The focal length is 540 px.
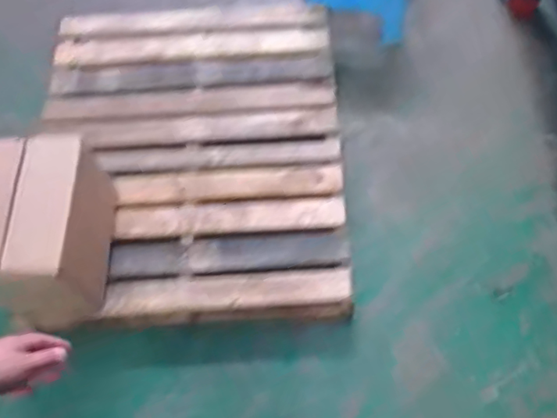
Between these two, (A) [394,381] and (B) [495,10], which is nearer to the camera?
(A) [394,381]

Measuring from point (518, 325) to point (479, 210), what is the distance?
0.36m

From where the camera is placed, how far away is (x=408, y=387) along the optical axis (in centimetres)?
124.7

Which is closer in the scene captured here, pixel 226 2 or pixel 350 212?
pixel 350 212

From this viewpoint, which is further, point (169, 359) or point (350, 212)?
point (350, 212)

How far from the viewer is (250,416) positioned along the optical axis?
1.24 metres

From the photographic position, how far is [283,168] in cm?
148.5

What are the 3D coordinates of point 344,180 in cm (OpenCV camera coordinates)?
(17.7, -7.4, 144.6)

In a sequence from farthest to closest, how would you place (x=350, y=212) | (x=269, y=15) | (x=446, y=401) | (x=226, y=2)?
(x=226, y=2)
(x=269, y=15)
(x=350, y=212)
(x=446, y=401)

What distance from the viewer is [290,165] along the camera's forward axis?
1.49 metres

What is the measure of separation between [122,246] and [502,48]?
1345 millimetres

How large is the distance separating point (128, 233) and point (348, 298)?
588 millimetres

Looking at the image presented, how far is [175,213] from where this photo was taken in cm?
145.4

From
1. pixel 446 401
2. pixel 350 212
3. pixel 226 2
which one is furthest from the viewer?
pixel 226 2

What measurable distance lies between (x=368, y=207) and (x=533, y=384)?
62.3 cm

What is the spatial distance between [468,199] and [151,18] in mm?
1112

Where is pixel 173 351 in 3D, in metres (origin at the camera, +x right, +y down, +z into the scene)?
(-0.257, 0.352, 1.342)

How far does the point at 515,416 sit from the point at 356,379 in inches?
15.37

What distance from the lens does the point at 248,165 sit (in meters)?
1.50

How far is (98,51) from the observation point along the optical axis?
1746mm

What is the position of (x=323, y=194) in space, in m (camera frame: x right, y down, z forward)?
(0.118, -0.036, 1.421)

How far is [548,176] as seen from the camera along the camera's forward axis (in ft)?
4.97

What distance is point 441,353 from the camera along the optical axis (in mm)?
1299
